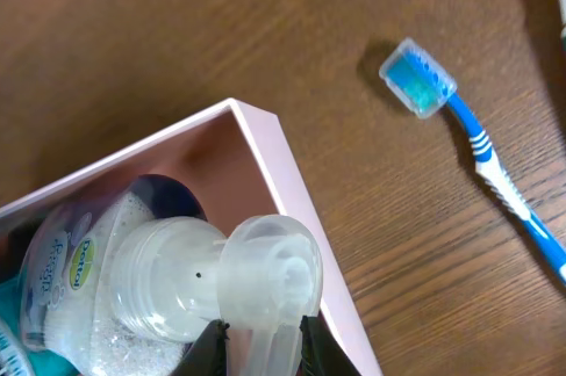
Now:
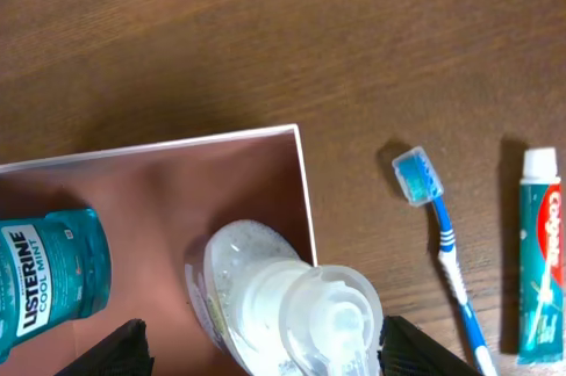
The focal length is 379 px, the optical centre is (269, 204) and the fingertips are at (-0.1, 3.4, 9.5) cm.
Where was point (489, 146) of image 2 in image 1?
[505, 1]
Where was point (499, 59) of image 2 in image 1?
out of view
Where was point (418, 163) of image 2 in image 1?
[412, 61]
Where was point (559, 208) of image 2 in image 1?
out of view
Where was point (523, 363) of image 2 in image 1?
out of view
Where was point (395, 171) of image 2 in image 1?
[386, 82]
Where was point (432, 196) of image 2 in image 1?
[444, 97]
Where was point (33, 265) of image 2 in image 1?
out of view
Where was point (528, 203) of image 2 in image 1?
out of view
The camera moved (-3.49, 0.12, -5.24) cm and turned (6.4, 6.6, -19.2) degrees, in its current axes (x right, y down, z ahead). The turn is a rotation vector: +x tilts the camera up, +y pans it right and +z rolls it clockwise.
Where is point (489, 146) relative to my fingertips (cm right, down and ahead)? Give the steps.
Same point in image 1: (505, 1)
Lens distortion: small, but the parallax is too slight for a reliable depth
Depth ≈ 26.2 cm
Right of the camera ≈ 15.4 cm
Down from the camera ≈ -4.1 cm
From the fingertips = (right, down, depth) - fingertips = (15.4, -4.1, 26.2) - (-0.1, 3.4, 9.5) = (15.5, -7.5, 16.7) cm
Between the fingers? no
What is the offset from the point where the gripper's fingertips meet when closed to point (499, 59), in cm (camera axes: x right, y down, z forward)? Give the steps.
Same point in image 1: out of view, so can't triangulate
Depth ≈ 26.1 cm
Right of the camera ≈ 16.1 cm
Down from the camera ≈ -10.2 cm
From the fingertips = (right, down, depth) - fingertips = (16.1, -10.2, 26.1) - (-0.1, 3.4, 9.5) = (16.2, -13.6, 16.6) cm
Between the fingers? no
